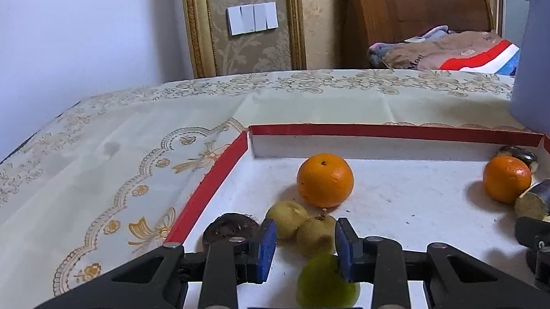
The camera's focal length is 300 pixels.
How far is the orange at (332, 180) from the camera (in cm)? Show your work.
True size ≈ 4.2 cm
Endpoints: (297, 180), (353, 180)
Size in the image = 353 − 297 = 56 px
Distance from the camera = focal length × true size ÷ size in the image = 300 × 4.2 ÷ 56 = 22.5 cm
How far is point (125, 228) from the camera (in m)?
0.21
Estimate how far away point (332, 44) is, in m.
1.15
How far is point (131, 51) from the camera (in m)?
0.72
